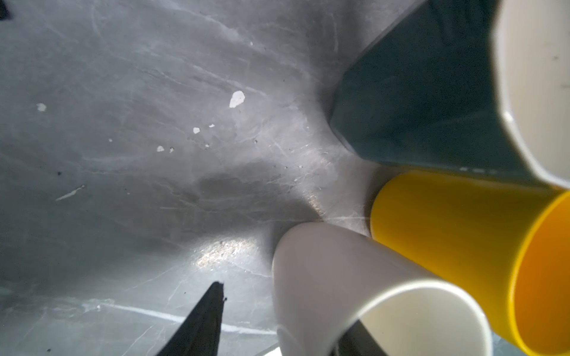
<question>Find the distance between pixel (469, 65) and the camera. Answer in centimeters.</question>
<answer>5.6 cm.</answer>
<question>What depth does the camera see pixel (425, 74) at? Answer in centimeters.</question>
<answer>6.9 cm.</answer>
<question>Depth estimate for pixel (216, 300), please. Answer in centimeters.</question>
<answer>8.3 cm.</answer>
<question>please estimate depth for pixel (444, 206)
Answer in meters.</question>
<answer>0.118 m.</answer>
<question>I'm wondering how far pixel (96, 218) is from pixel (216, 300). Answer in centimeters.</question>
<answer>11.3 cm.</answer>
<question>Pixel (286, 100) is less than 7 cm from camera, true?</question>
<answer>No.</answer>
